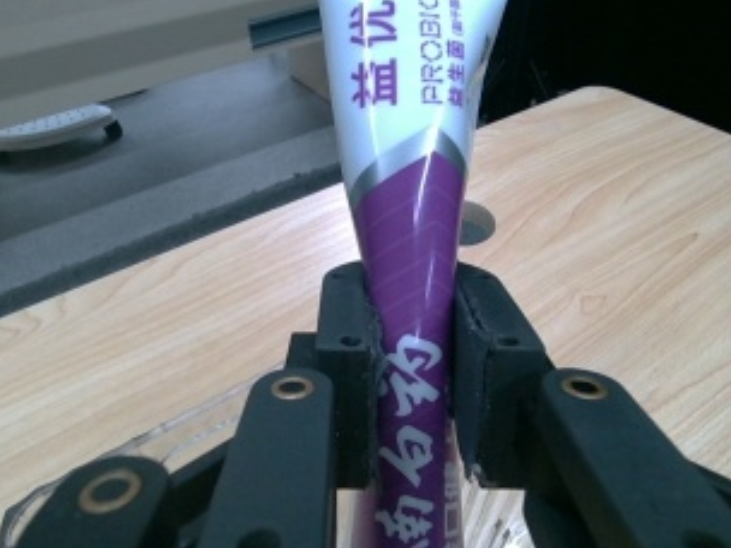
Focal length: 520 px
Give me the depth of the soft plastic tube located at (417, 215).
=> The estimated depth of the soft plastic tube located at (417, 215) from the camera is 0.091 metres.
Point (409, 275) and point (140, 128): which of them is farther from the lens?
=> Seen from the camera, of point (409, 275) and point (140, 128) the further one is point (140, 128).
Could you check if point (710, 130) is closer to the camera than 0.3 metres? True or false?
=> false
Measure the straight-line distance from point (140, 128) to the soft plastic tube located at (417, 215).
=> A straight line from point (140, 128) to the soft plastic tube located at (417, 215) would be 1.912 metres long.
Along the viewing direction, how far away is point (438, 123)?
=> Along the camera's viewing axis, point (438, 123) is 0.093 metres out.
